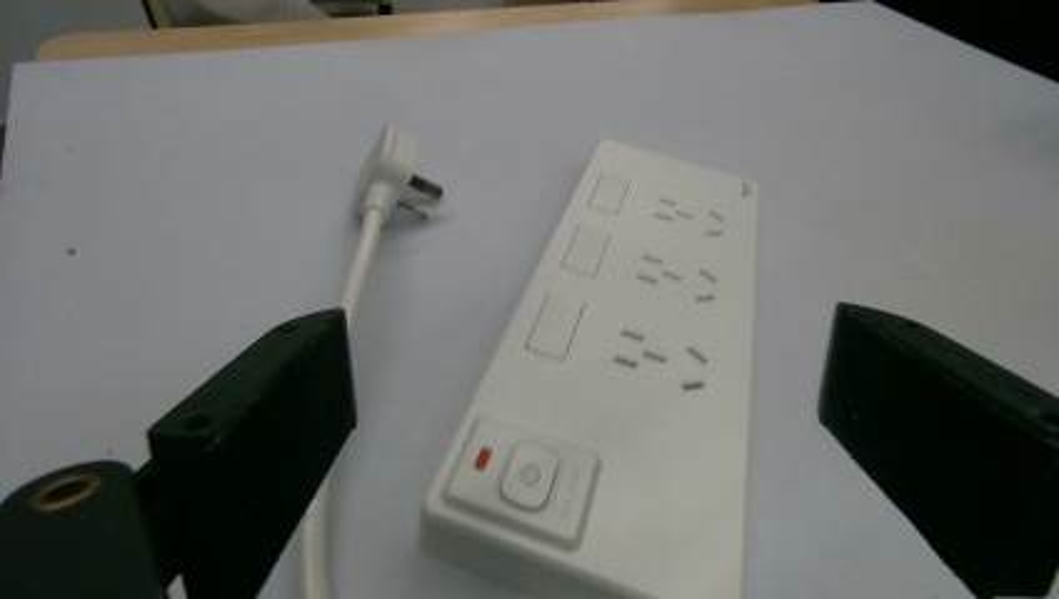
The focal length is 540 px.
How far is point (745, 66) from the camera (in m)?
0.445
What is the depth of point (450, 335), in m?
0.213
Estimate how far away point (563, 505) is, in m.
0.143
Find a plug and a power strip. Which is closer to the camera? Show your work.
Plug: at (388, 180), depth ≈ 23.2 cm
Power strip: at (585, 500), depth ≈ 14.5 cm
Comparison: 14.5 < 23.2
Closer to the camera: power strip
